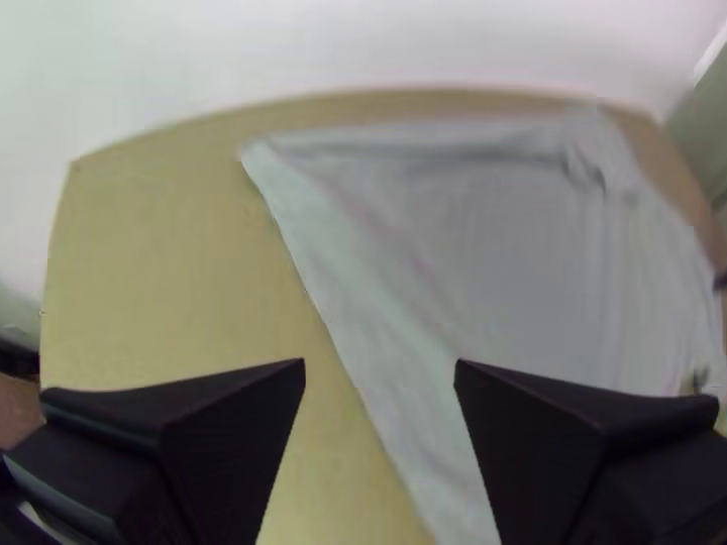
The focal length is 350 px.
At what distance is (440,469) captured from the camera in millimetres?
265

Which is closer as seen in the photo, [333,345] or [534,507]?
[534,507]

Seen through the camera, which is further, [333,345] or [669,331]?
[669,331]

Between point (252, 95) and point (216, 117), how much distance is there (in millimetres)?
60

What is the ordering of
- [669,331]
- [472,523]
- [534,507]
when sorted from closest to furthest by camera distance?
[534,507] < [472,523] < [669,331]

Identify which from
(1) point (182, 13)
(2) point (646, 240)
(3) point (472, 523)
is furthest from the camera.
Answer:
(2) point (646, 240)

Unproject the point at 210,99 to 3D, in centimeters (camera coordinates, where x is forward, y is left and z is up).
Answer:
(40.8, 21.5, 24.0)

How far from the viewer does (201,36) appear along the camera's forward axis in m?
0.321

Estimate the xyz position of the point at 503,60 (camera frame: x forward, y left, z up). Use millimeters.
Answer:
(466, -226, 355)

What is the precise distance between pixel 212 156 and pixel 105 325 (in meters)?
0.234

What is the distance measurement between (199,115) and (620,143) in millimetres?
727

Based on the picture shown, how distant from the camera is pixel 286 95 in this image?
0.443 meters

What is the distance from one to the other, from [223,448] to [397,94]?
50.7 cm

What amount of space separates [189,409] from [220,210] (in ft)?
1.121

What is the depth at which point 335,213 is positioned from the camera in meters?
0.364

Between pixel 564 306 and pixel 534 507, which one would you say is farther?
pixel 564 306

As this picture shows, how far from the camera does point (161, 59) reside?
323 mm

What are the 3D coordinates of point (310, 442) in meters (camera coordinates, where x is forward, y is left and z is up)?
(0.268, 0.046, -0.143)

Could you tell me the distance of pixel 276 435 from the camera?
0.270ft

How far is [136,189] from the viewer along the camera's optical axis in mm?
357

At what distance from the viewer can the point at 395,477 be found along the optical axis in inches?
10.25

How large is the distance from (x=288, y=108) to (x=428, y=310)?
32.3 cm

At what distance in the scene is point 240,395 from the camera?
6.4cm
